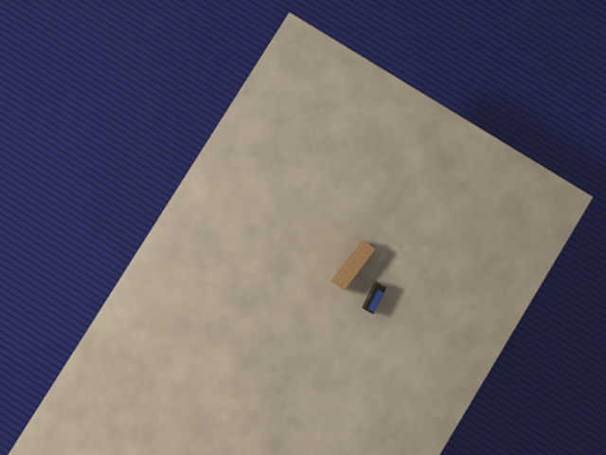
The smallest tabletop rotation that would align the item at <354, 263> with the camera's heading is 38°.
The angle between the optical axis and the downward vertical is 3°.
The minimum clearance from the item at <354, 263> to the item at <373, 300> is 3.8 centimeters.
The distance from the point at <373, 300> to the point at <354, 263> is 7.3 centimeters.
